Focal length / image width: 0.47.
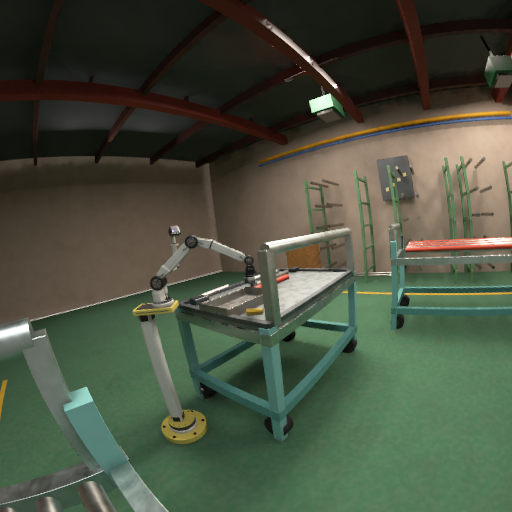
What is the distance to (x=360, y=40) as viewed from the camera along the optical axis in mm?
2438

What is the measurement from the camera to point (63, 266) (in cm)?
513.7

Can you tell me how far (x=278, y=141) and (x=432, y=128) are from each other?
13.790 ft

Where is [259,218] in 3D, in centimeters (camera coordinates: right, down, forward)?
(11.4, -122.6, 776.6)

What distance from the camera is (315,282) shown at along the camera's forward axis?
2.04 meters

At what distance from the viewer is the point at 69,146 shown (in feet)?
14.58

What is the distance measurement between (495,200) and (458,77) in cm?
279.1

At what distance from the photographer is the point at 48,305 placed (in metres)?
4.71

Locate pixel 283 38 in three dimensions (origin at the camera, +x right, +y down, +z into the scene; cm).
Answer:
(36.5, -288.3, 223.6)

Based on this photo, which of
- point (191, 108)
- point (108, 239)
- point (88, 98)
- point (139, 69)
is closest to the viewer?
point (88, 98)

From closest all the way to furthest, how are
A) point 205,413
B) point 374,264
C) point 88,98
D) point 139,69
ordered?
point 205,413 < point 88,98 < point 139,69 < point 374,264

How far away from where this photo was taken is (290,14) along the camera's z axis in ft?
6.70

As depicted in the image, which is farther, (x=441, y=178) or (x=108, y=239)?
(x=108, y=239)

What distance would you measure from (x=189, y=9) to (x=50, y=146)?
4911 millimetres

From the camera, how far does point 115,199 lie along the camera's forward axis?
637.5cm

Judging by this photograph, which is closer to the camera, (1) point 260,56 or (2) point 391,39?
(2) point 391,39

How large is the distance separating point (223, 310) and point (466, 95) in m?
6.75

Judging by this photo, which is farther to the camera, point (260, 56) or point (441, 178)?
point (441, 178)

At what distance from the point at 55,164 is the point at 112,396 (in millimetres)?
6612

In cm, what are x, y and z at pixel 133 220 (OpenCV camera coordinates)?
(-388.4, -112.5, 686.4)

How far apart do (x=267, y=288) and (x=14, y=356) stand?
1.07 metres

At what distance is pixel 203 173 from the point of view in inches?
355.05

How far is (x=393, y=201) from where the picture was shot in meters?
4.18
